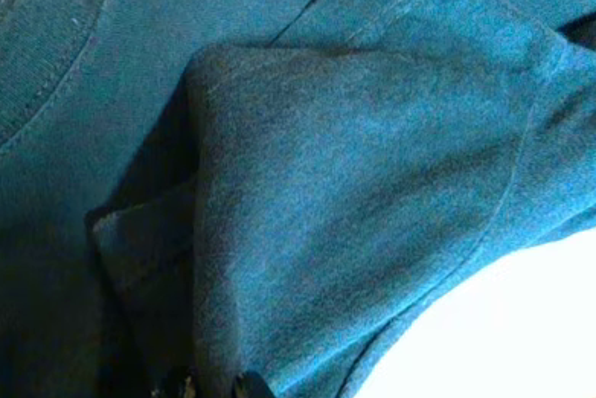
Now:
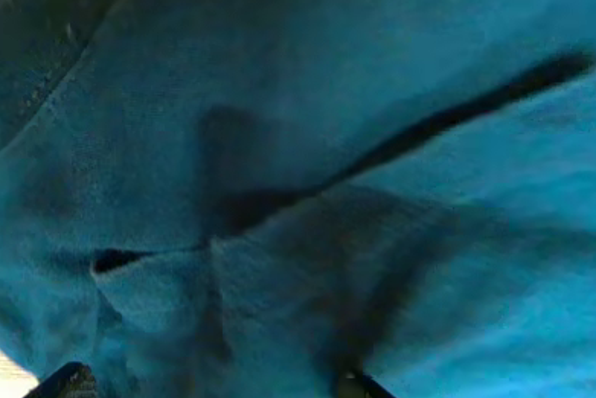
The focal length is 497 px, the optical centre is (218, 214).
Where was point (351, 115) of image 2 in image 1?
[249, 84]
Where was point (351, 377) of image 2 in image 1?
on the gripper
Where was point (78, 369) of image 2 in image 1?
on the gripper
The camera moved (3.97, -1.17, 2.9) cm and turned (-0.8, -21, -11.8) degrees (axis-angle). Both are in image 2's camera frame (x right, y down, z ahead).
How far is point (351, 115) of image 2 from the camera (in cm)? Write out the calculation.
In image 1: (249, 84)
Lens distortion: small
Without the rotation = (249, 84) rotated by (0.8, 21, 11.8) degrees = (476, 92)
Parallax in x = 476 − 351 = 125 px
Pixels from centre = 476 − 218 = 258 px
Depth = (focal length × move right − pixels from centre × move ahead) / parallax = (497 × 3.97 − 258 × 2.9) / 125 = (1973.09 − 748.2) / 125 = 1224.89 / 125 = 9.8 cm
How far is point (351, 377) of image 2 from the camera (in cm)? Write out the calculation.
In image 1: it moves with the camera, so can't triangulate
Depth by eye ≈ 8.7 cm
